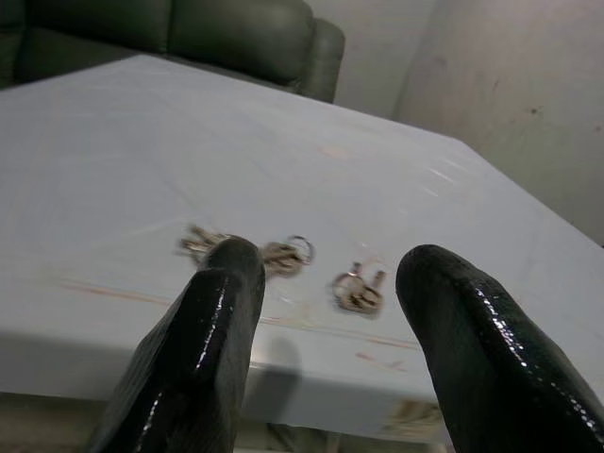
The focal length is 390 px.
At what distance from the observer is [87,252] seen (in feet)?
0.728

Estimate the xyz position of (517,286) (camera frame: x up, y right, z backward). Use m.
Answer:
(-0.053, 0.186, -0.332)

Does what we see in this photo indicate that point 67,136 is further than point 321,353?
Yes

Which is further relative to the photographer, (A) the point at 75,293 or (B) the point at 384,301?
(B) the point at 384,301

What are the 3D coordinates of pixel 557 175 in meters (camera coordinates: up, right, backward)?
(0.116, 0.579, -0.869)

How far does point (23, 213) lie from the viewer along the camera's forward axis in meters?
0.235

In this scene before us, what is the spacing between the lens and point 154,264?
229 millimetres

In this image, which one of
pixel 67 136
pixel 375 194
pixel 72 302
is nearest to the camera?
pixel 72 302

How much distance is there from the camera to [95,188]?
0.284m

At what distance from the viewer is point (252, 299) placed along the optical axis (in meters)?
0.087

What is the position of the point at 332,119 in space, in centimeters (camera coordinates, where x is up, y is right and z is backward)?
(20.9, 5.5, -74.8)

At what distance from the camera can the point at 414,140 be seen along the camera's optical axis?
77.7 cm

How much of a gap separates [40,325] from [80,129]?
0.261m

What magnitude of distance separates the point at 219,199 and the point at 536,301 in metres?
0.279

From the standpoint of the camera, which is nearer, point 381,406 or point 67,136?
point 381,406

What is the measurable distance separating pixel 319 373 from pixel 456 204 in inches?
14.31

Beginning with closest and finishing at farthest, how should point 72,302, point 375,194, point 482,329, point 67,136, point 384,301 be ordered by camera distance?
point 482,329
point 72,302
point 384,301
point 67,136
point 375,194

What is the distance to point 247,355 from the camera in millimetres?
83

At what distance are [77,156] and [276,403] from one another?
26.6cm

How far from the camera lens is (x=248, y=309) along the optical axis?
0.272 ft

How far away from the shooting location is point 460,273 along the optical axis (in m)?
0.079

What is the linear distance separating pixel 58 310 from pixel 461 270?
0.187 meters

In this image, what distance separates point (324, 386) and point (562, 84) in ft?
3.319
